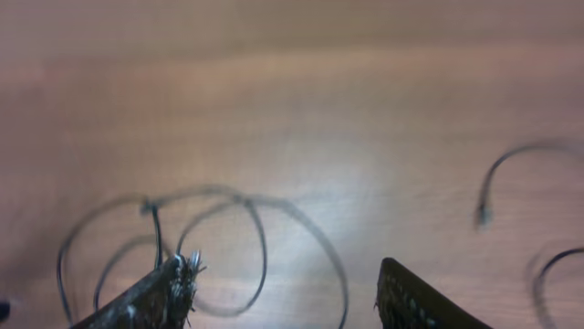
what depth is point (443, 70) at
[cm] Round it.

~47 centimeters

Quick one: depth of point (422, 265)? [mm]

~388 millimeters

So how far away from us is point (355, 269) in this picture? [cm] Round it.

~39 centimeters

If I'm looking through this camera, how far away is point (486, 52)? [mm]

~473 millimeters

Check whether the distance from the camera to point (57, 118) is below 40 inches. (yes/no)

yes

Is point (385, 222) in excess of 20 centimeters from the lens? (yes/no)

yes

